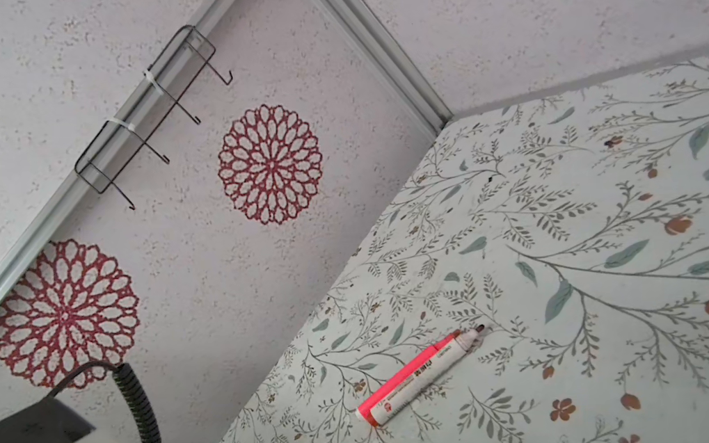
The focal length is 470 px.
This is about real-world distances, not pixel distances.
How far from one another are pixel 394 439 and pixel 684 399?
207mm

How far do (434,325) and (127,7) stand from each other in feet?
1.826

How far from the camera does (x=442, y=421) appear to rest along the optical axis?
1.317ft

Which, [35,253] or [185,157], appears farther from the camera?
[185,157]

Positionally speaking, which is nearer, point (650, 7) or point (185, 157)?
point (650, 7)

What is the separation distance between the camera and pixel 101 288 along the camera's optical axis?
1.997ft

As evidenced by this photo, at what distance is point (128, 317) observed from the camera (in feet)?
2.058

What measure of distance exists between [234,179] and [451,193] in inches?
12.13

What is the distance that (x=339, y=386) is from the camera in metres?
0.523

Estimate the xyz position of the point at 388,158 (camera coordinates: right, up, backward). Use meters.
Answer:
(0.047, 0.094, -0.827)

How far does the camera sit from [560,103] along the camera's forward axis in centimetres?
60.3

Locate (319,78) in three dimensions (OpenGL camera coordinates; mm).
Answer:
(-63, 207, -764)

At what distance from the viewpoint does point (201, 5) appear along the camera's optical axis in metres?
0.669

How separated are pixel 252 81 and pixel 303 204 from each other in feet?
0.626

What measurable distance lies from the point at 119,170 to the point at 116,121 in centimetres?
6.0

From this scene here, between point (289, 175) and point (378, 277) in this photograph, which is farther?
point (289, 175)

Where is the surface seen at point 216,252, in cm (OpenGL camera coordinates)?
(-21.4, -4.4, -69.1)

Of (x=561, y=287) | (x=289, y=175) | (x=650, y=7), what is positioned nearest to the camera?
(x=561, y=287)

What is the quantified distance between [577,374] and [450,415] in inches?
3.88

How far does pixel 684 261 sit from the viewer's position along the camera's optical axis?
369mm

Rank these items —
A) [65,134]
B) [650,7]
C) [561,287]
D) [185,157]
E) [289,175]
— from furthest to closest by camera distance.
[289,175] → [185,157] → [65,134] → [650,7] → [561,287]

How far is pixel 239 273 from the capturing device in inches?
27.88

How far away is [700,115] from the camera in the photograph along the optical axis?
0.451 metres
